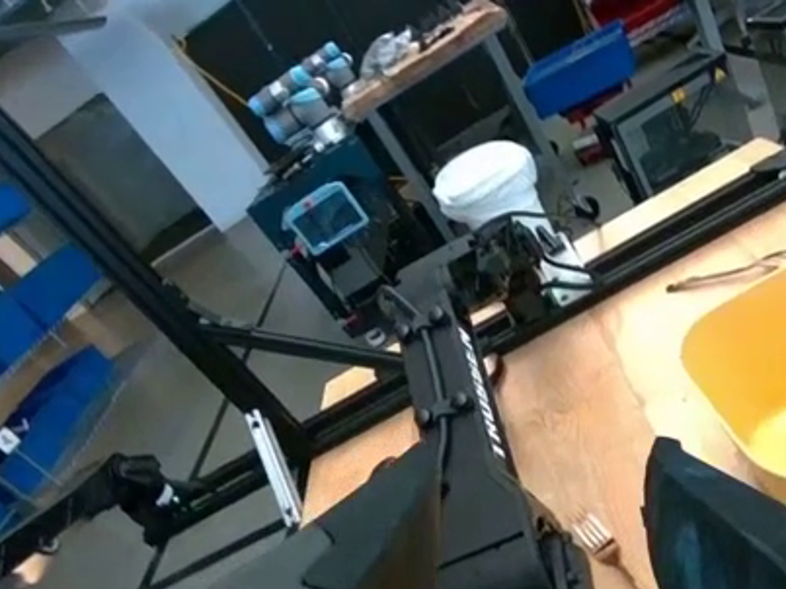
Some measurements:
The Euclidean distance from the gripper fingertips to the fork at pixel x=588, y=523 is 44.8 centimeters.
